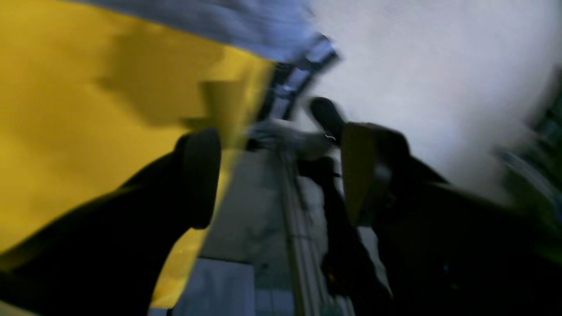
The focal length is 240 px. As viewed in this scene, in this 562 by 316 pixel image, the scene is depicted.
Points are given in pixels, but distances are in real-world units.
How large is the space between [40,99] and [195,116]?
0.116 m

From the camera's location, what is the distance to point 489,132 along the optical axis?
4.059 feet

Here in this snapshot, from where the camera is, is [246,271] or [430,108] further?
[246,271]

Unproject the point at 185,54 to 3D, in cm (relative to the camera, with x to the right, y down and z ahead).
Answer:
(-7.4, -7.8, 17.5)

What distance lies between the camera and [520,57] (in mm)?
1003

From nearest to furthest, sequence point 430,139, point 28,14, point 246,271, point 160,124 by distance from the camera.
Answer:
point 28,14, point 160,124, point 430,139, point 246,271

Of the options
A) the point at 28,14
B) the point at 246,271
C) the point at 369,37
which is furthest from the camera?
the point at 246,271

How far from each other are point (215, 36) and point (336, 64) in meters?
0.839

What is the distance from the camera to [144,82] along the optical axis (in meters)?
0.184

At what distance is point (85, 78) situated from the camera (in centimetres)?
17.6

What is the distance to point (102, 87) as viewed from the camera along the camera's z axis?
0.182 m

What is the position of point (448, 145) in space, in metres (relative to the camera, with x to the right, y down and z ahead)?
(0.862, -0.082, 1.260)

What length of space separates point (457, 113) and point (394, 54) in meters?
0.493

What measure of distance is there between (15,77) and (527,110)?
68.68 inches

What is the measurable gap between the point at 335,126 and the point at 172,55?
84.5cm

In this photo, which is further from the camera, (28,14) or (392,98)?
(392,98)

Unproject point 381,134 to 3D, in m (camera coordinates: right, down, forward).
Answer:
(0.031, -0.009, 0.078)

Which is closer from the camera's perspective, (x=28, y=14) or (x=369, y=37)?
(x=28, y=14)

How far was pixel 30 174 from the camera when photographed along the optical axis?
228 mm

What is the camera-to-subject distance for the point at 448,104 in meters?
1.097

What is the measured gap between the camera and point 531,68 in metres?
1.040

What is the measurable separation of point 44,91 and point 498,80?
147.0 centimetres

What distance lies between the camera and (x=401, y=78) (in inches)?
38.91
